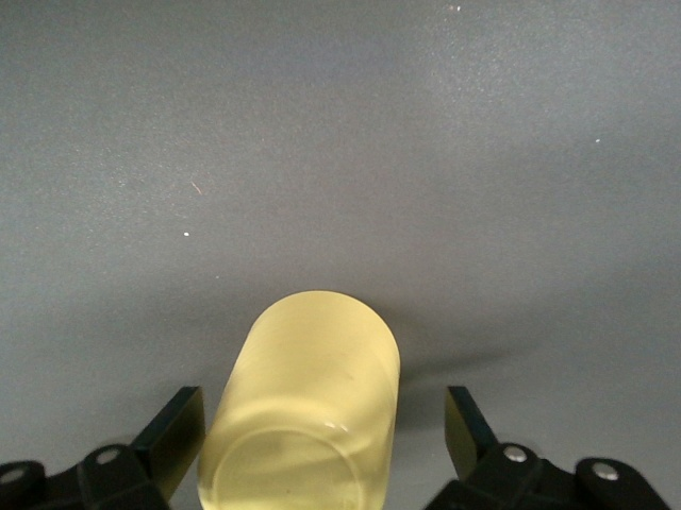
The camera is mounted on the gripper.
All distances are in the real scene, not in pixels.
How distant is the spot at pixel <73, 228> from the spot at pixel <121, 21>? Approx. 9.4 cm.
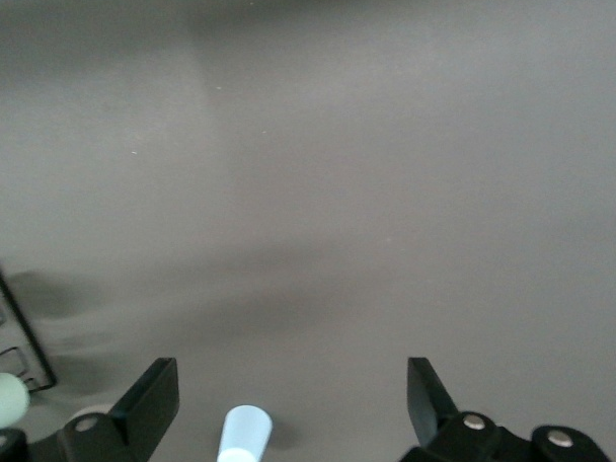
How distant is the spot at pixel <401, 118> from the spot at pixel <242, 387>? Approx. 47.8 cm.
